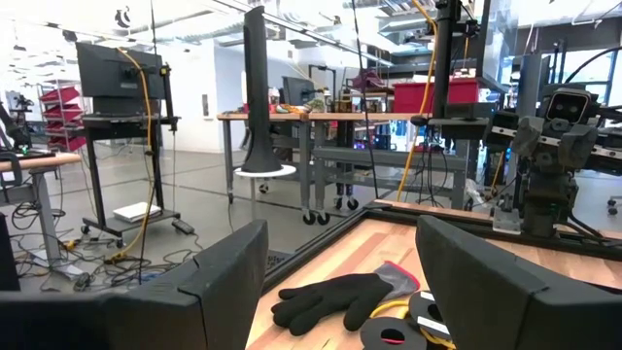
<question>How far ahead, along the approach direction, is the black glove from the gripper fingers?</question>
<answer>26.4 cm</answer>
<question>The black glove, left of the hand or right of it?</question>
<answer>right</answer>
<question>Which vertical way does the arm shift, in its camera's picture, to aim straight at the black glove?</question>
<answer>down</answer>
